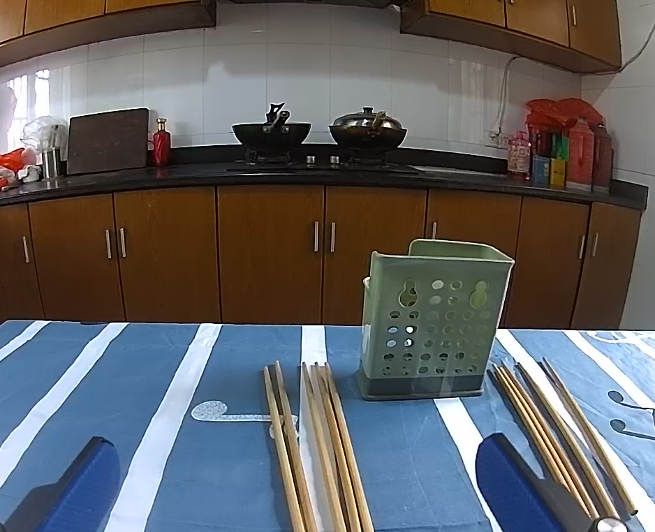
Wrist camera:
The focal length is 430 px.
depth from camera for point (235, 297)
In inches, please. 62.0
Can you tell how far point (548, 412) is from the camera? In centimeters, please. 37.9
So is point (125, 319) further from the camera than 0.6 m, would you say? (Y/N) Y
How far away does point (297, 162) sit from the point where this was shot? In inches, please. 67.6
